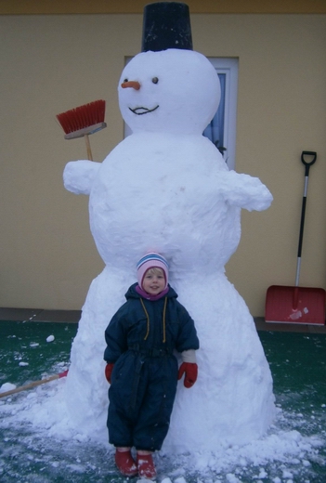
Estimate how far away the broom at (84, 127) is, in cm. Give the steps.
Edge pixels: (91, 101), (91, 160)
Real size ≈ 34.1 cm
Size in pixels = 160 − 101 = 59 px
Focal length ≈ 510 px
Distance from the camera = focal length × real size / size in pixels = 510 × 34.1 / 59 = 294.8 cm
